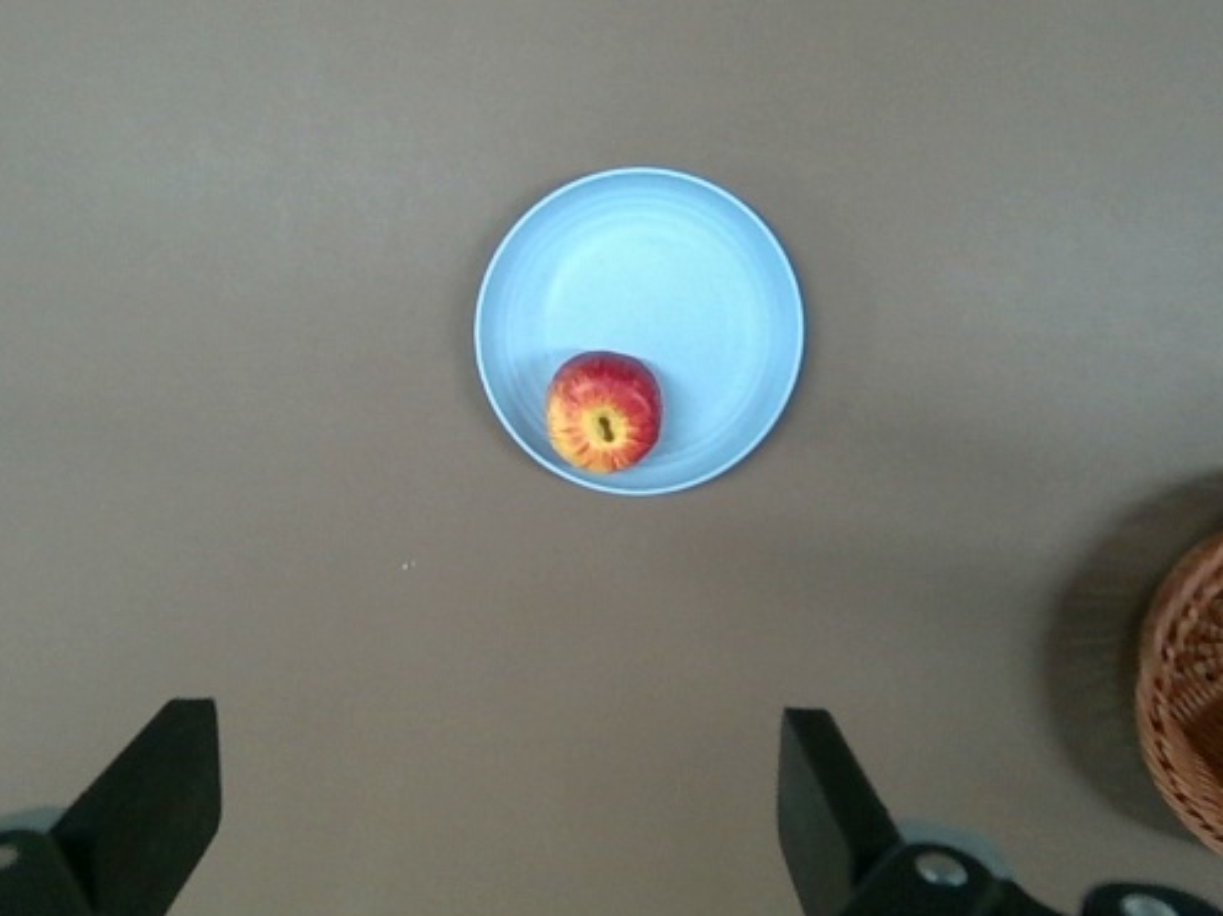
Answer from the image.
When sorting by increasing size, is it an error if the apple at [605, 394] comes earlier than the light blue plate at [647, 263]?
no
With the light blue plate at [647, 263] in the right hand and the apple in the left, each pinched across its width, which hand has the smaller gap between its fingers, left arm or right arm?
left arm
